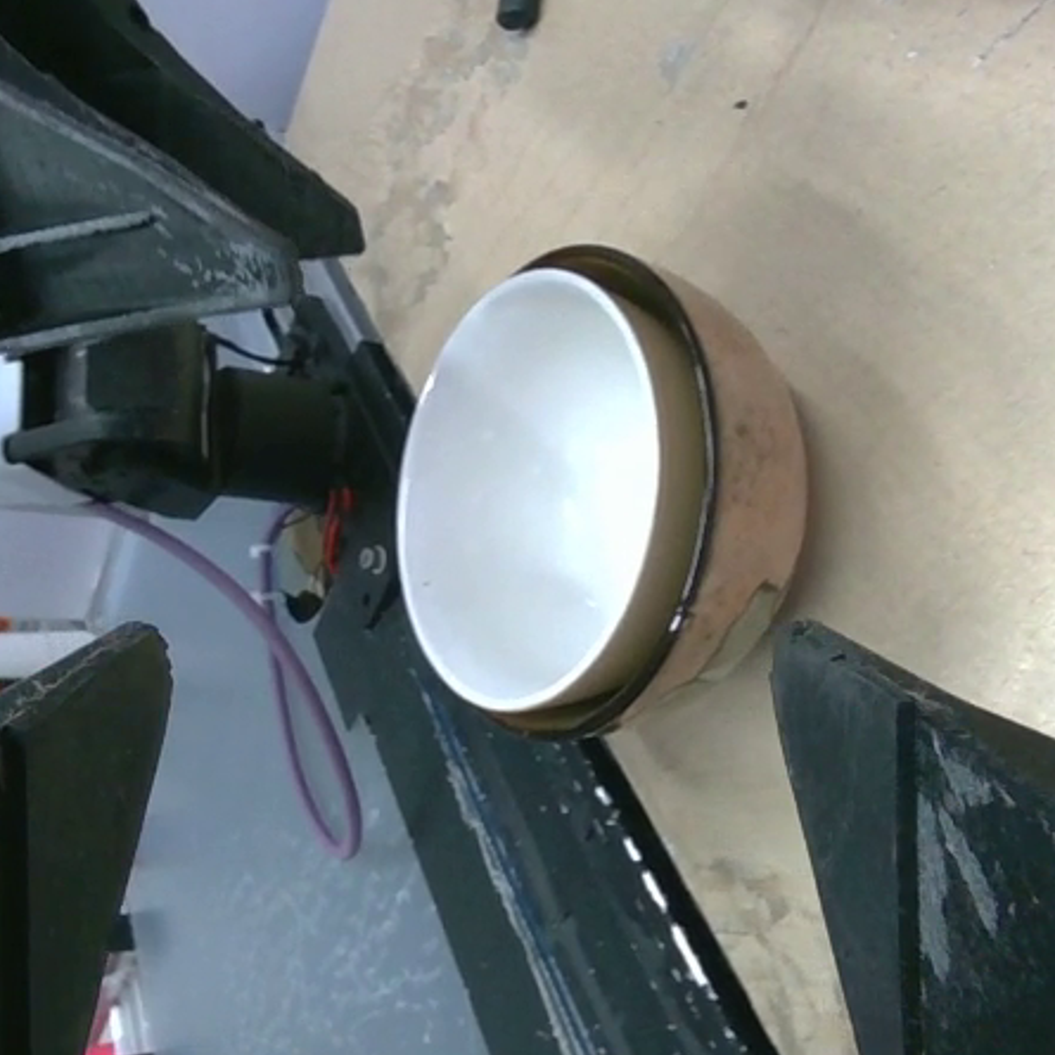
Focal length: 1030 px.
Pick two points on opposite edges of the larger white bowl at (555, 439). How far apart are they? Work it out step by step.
True span ≈ 10.8 cm
Opposite edges: (508, 711), (590, 282)
Span in the image = √((590 − 508)² + (711 − 282)²) = 437 px
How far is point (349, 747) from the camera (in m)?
0.487
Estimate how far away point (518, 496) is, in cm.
31.1
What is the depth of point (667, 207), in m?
0.336
